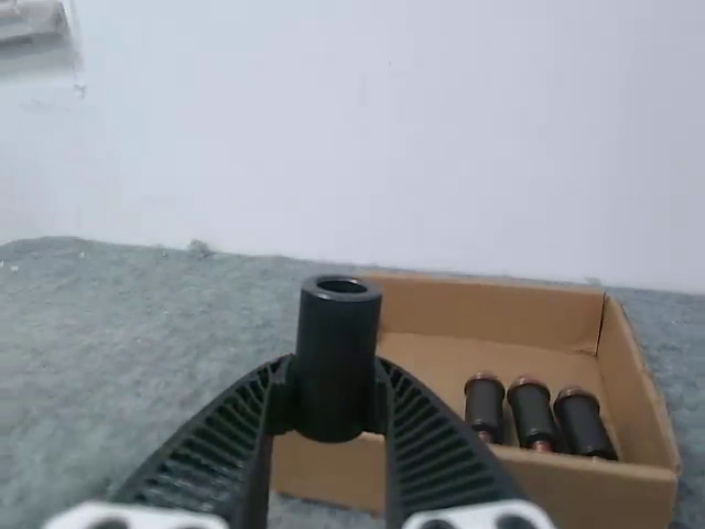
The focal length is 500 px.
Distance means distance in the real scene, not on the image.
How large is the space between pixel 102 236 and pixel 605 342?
546mm

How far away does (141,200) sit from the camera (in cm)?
55.4

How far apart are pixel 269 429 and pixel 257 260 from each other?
0.41 meters

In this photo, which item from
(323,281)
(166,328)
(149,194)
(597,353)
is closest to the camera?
(323,281)

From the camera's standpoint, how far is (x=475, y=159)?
1.394ft

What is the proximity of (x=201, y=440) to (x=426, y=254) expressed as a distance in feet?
1.28

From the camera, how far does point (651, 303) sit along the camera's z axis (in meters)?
0.39

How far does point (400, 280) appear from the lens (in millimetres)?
345

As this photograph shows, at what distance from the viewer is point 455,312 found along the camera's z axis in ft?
1.12

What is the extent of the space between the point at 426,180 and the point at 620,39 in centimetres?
17.8

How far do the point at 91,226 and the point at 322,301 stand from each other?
579 mm

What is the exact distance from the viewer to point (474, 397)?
0.824 feet

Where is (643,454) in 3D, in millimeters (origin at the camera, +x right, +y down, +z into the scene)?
(119, 80, 211)

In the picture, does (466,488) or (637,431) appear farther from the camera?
(637,431)

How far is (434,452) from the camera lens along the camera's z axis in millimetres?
89

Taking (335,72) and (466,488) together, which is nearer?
(466,488)

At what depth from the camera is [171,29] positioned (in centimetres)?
47.3

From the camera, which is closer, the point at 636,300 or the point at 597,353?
the point at 597,353

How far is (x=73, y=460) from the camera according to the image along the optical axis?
0.830 feet

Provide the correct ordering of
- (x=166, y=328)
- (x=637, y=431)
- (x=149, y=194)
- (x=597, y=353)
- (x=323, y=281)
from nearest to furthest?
(x=323, y=281), (x=637, y=431), (x=597, y=353), (x=166, y=328), (x=149, y=194)

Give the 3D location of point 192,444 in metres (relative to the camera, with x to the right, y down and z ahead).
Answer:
(-0.030, 0.032, 0.089)

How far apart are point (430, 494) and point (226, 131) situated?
468 millimetres

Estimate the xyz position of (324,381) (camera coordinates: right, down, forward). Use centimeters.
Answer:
(-0.9, 2.7, 11.3)
